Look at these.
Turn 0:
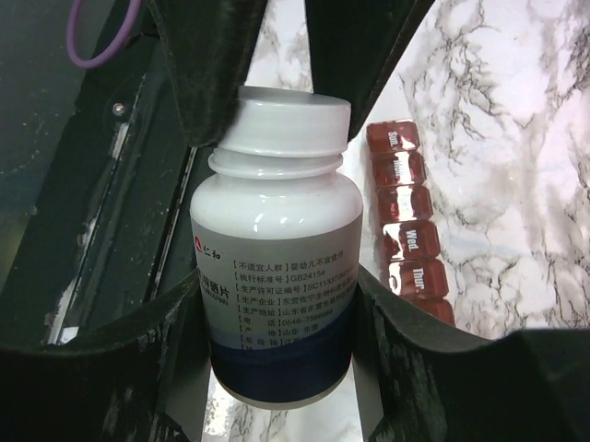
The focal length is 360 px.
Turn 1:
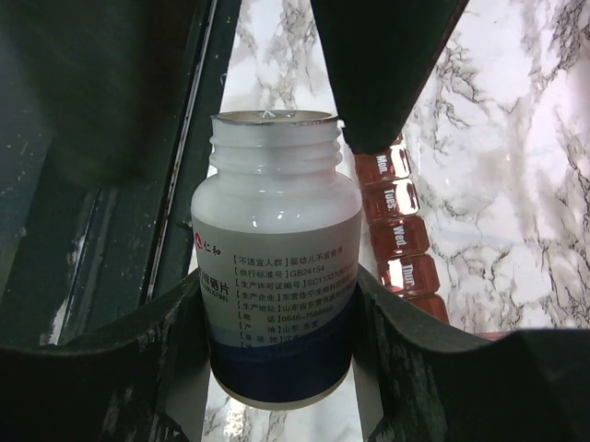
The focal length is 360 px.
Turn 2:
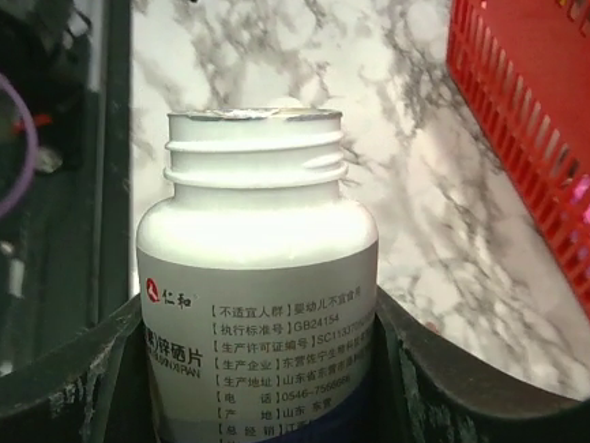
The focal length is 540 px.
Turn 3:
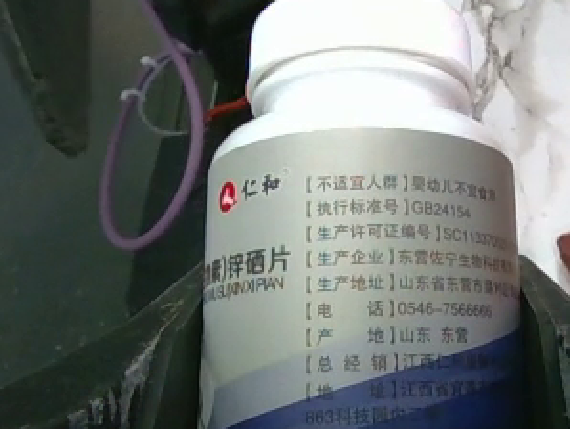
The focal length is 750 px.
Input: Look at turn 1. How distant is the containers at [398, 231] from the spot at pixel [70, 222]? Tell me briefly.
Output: 27.9 cm or so.
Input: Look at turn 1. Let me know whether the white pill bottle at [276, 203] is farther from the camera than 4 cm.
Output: Yes
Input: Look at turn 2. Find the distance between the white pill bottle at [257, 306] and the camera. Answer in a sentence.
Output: The white pill bottle at [257, 306] sits about 9.2 cm away.
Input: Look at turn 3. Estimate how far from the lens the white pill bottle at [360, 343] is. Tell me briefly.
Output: Estimated at 9.6 cm.
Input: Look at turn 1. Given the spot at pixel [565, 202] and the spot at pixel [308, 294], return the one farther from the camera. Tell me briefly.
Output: Looks like the spot at pixel [565, 202].
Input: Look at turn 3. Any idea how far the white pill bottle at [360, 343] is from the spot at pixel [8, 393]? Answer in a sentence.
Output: I'd say 4.1 cm.
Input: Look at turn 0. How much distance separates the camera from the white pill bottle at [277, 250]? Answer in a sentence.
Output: It's 8.8 cm away.
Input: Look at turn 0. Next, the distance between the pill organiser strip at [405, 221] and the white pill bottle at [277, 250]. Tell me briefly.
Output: Straight line: 19.8 cm.
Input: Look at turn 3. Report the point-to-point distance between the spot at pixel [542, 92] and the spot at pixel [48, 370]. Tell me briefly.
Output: 43.8 cm or so.
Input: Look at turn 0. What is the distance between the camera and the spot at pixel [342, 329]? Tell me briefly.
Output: About 10.9 cm from the camera.
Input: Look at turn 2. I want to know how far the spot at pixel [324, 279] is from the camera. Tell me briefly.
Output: Roughly 9.5 cm from the viewpoint.
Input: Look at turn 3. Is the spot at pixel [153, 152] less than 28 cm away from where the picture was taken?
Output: No
